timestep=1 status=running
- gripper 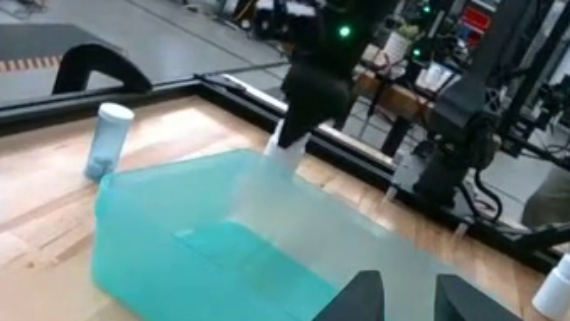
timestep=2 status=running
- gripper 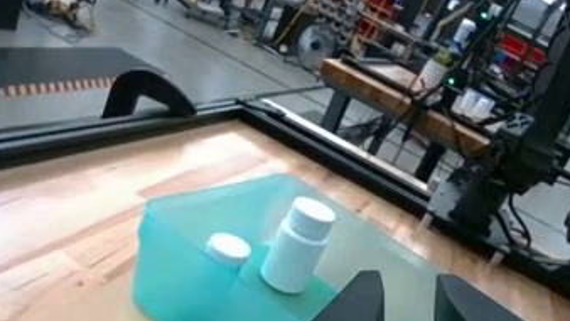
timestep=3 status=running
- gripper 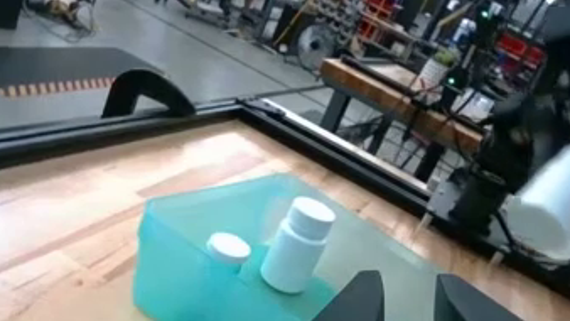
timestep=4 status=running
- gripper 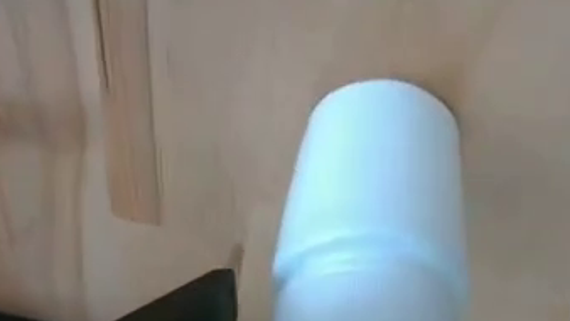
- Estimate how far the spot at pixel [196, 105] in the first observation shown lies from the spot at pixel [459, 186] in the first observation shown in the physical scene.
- 375 millimetres
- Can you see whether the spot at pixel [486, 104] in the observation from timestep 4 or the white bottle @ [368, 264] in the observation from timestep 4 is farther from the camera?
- The spot at pixel [486, 104] in the observation from timestep 4
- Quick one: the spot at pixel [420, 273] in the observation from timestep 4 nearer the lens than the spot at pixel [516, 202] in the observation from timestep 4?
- Yes
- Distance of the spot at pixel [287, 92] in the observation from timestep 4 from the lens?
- 143 millimetres
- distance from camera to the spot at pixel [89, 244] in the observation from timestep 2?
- 411 millimetres
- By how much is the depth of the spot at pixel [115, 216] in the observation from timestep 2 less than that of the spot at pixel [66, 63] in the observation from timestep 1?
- 208 millimetres
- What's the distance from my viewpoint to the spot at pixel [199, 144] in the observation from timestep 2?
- 673 millimetres
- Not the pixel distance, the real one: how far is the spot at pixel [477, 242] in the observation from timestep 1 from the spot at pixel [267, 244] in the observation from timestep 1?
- 355 millimetres
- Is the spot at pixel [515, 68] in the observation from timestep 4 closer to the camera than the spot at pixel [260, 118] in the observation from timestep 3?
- Yes
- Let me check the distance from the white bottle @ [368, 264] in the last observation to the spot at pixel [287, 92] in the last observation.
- 63 millimetres
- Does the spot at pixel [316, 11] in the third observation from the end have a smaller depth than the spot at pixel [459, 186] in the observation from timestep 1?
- No
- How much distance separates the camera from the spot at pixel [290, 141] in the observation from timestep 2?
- 810 millimetres
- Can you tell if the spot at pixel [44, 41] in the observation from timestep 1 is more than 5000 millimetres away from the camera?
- No
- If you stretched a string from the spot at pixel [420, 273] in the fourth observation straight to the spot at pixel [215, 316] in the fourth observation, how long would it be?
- 36 millimetres
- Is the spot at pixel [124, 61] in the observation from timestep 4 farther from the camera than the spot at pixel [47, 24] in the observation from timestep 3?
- No
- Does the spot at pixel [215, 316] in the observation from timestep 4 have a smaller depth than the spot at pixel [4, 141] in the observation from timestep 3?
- Yes
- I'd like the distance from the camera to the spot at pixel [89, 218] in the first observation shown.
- 429 millimetres
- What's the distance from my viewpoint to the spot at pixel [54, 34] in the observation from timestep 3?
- 3662 millimetres
